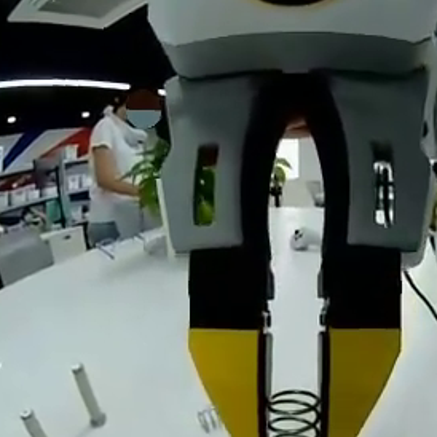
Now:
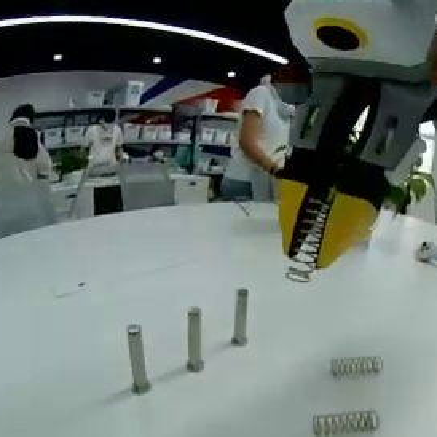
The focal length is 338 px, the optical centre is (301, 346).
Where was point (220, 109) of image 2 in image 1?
[81, 152]
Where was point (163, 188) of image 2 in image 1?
[38, 252]
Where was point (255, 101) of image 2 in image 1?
[102, 135]
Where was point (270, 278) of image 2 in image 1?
[131, 325]
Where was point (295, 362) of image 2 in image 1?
[161, 428]
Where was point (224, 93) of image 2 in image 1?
[82, 135]
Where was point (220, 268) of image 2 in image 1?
[81, 331]
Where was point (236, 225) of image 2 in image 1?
[101, 273]
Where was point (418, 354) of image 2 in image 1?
[306, 365]
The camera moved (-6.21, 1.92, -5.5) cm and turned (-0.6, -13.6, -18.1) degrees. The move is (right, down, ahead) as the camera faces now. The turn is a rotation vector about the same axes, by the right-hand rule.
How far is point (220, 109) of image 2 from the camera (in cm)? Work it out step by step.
Match in image 1: (81, 152)
Lens distortion: too large to triangulate
Estimated depth ≈ 497.1 cm
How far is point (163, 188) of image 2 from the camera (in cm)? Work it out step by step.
Match in image 1: (38, 252)
Lens distortion: too large to triangulate
Estimated depth ≈ 215.5 cm
